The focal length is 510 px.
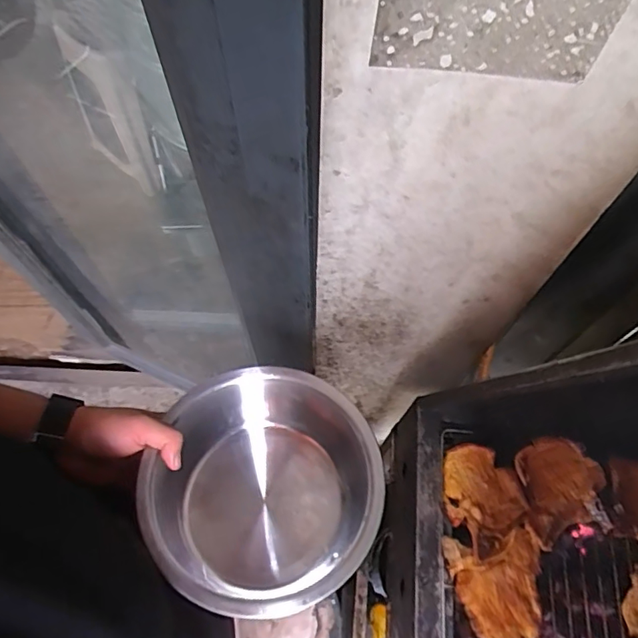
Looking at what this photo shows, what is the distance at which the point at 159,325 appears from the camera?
1492 millimetres

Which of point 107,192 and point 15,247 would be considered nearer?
point 15,247

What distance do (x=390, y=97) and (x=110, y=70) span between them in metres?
1.458

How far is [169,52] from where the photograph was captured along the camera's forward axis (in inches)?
13.79

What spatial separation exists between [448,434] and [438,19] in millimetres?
517

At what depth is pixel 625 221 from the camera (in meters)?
0.645

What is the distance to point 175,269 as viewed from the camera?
5.662 ft

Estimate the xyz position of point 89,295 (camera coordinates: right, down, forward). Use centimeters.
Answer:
(-78.2, -8.1, 173.8)

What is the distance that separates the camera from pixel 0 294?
157.4cm

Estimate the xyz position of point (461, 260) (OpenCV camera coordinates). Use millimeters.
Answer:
(139, -57, 496)

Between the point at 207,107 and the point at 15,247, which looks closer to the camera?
the point at 207,107

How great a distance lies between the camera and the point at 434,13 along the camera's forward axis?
10.86 inches

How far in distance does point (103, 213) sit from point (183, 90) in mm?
1567

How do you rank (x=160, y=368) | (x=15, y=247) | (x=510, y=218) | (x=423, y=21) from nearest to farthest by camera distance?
(x=423, y=21), (x=510, y=218), (x=15, y=247), (x=160, y=368)

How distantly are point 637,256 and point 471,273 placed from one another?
1.267ft

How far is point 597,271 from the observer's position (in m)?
0.798

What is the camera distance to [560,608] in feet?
2.068

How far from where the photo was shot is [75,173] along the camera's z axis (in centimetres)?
182.8

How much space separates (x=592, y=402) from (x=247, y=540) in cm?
43.8

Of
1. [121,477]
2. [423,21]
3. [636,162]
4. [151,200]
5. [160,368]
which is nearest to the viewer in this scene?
[423,21]

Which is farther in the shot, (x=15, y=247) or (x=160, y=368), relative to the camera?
(x=160, y=368)

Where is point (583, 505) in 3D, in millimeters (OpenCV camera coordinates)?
(319, 225, 614)

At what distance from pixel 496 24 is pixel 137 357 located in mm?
1333
